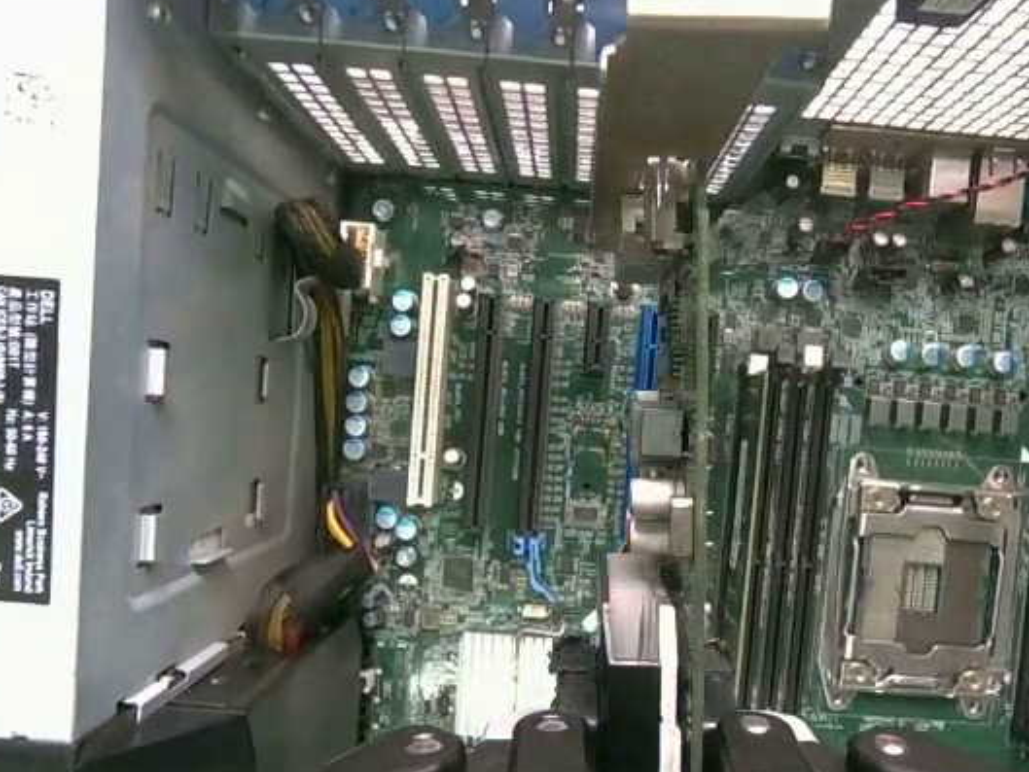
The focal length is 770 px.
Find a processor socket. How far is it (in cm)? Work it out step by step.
Location: (917, 611)
Edge pixels: (912, 695), (929, 484)
Apparent size = sqrt((929 - 912)^2 + (695 - 484)^2) = 212 px
Real size: about 8.3 cm
Depth = focal length * real size / apparent size = 770 * 8.3 / 212 = 30.1 cm
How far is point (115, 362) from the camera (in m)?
0.159
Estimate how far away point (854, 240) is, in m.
0.292
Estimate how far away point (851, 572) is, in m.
0.298
